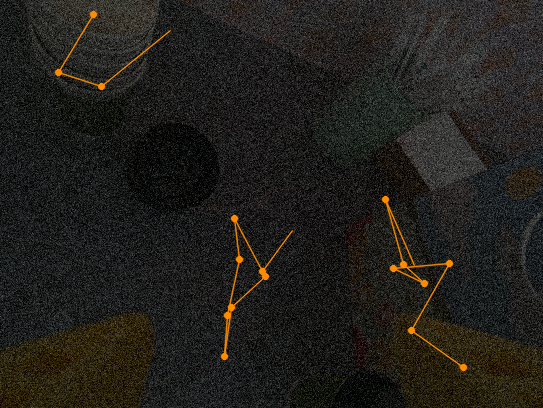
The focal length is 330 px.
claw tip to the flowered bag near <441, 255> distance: 31.7 centimeters
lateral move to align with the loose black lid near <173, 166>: 10.6 centimeters left
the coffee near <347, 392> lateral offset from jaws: 6.9 centimeters right
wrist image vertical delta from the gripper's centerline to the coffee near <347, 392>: 20.7 centimeters down
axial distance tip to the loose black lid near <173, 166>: 26.8 centimeters
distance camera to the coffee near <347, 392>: 29.4 centimeters
